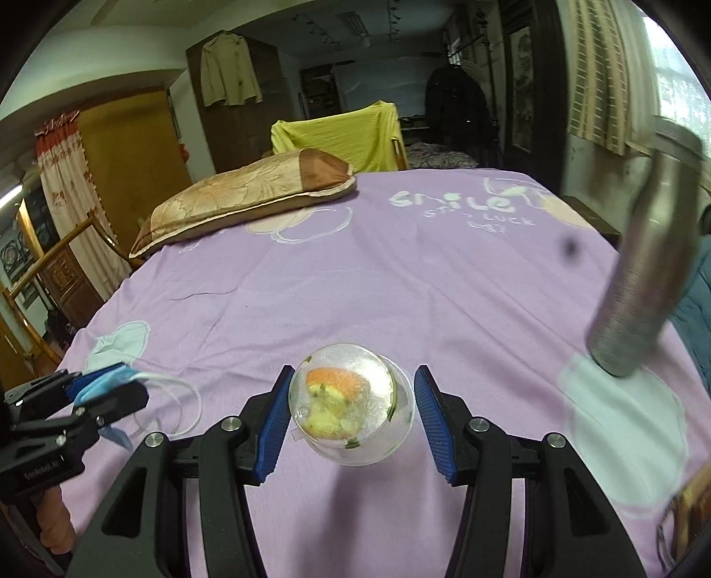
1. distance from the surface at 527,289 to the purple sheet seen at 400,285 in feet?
0.5 feet
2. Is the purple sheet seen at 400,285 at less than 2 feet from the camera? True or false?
True
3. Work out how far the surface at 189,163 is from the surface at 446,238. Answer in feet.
8.9 feet
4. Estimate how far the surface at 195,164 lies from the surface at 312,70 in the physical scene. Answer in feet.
11.2 feet
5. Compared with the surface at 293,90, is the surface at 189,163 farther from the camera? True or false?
False
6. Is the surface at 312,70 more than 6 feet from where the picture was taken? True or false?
True
